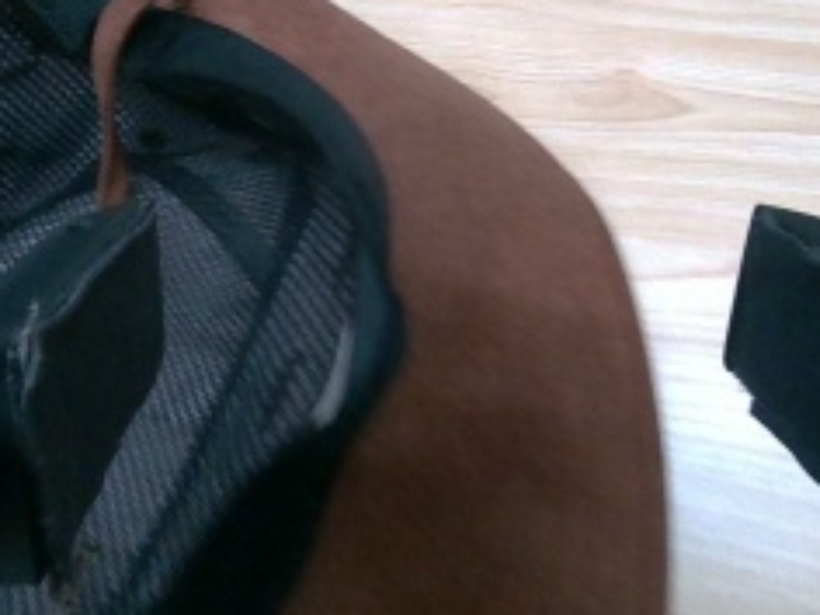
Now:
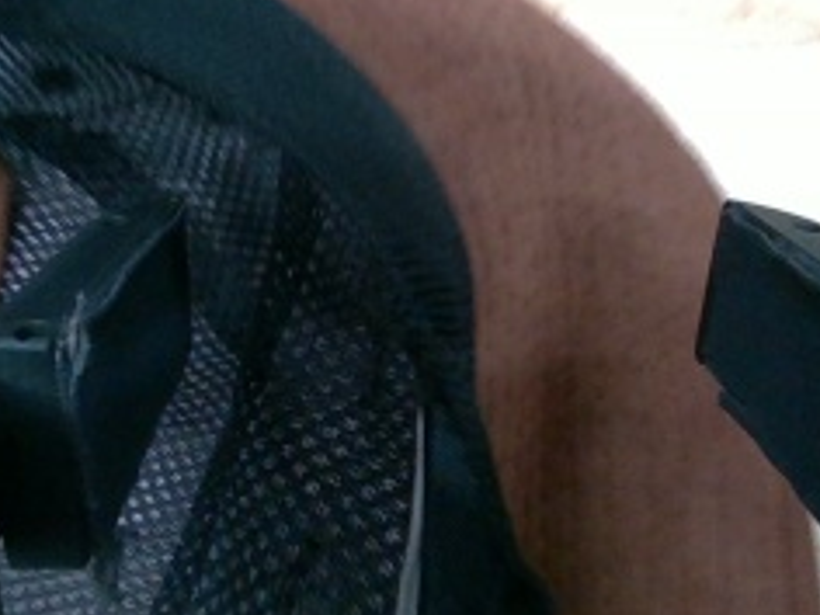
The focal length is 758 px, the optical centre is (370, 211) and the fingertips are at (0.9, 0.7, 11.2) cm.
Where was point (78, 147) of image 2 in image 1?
[174, 174]
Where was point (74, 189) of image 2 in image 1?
[171, 199]
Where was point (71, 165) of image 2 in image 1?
[171, 184]
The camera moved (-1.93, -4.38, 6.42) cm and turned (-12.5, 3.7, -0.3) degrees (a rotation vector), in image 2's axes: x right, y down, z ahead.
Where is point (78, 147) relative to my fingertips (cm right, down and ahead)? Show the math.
In image 1: (174, 174)
Lens distortion: small
With the camera's turn undone = (174, 174) rotated by (12.5, -3.7, 0.3) degrees = (113, 0)
Parallax in y = 0 - 147 = -147 px
Pixels from centre = 0 - 211 = -211 px
Depth = (focal length · move down - pixels from centre · move ahead) / parallax = (758 · (-4.38) - (-211) · 6.42) / (-147) = (-3320.04 - (-1354.62)) / (-147) = -1965.42 / (-147) = 13.4 cm
Right of the camera = (x - centre x) · depth / focal length = (78 - 370) · 13.4 / 758 = -5.2 cm
Down from the camera = (y - centre y) · depth / focal length = (147 - 211) · 13.4 / 758 = -1.1 cm
Offset = (right, down, depth) - fingertips = (-5.2, -1.1, 13.4) - (0.9, 0.7, 11.2) = (-6.1, -1.8, 2.2) cm
Is that point where the fingertips would close? no
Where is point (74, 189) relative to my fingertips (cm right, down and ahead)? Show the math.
In image 1: (171, 199)
Lens distortion: small
With the camera's turn undone = (171, 199) rotated by (12.5, -3.7, 0.3) degrees = (112, 27)
Parallax in y = 27 - 189 = -162 px
Pixels from centre = 27 - 211 = -184 px
Depth = (focal length · move down - pixels from centre · move ahead) / parallax = (758 · (-4.38) - (-184) · 6.42) / (-162) = (-3320.04 - (-1181.28)) / (-162) = -2138.76 / (-162) = 13.2 cm
Right of the camera = (x - centre x) · depth / focal length = (74 - 370) · 13.2 / 758 = -5.2 cm
Down from the camera = (y - centre y) · depth / focal length = (189 - 211) · 13.2 / 758 = -0.4 cm
Offset = (right, down, depth) - fingertips = (-5.2, -0.4, 13.2) - (0.9, 0.7, 11.2) = (-6.1, -1.1, 2.0) cm
Is that point where the fingertips would close? no
